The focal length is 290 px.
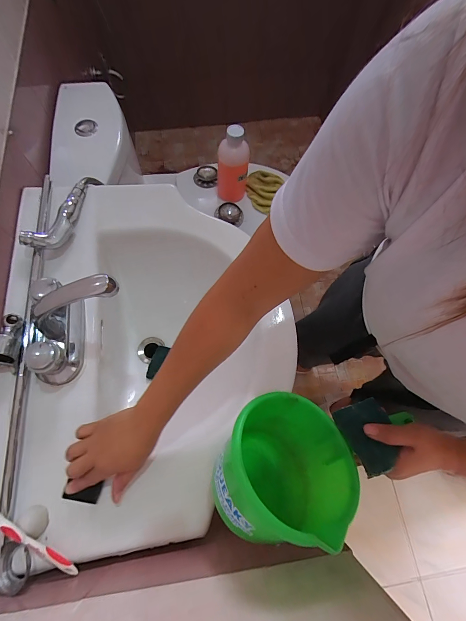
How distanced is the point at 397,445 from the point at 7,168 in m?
0.993

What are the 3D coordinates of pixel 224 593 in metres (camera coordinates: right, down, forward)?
(-0.008, 0.280, 0.288)

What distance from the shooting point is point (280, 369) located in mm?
514

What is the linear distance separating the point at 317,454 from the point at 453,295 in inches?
10.01

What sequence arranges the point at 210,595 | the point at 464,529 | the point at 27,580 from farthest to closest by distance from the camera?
the point at 464,529 → the point at 27,580 → the point at 210,595

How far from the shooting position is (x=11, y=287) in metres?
0.528

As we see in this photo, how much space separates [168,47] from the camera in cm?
78.5

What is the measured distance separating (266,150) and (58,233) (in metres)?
1.480

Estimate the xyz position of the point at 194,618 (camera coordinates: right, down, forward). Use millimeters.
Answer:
(-34, 272, 257)

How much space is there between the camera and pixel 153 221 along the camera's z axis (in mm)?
563

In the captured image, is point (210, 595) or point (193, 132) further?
point (193, 132)

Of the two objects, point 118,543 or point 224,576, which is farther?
point 118,543

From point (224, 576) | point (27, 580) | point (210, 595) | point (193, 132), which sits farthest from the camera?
point (193, 132)

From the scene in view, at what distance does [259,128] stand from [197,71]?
618 millimetres

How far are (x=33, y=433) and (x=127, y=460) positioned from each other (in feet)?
0.538

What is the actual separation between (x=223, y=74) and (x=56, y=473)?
52.17 inches

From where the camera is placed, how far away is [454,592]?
1070mm

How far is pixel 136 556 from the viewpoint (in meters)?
0.391

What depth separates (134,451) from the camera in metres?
0.387

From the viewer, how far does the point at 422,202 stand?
0.568 ft

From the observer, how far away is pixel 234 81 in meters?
1.177

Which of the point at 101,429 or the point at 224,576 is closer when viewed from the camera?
the point at 224,576

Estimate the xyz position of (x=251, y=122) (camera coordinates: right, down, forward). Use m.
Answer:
(0.101, -1.015, 1.567)
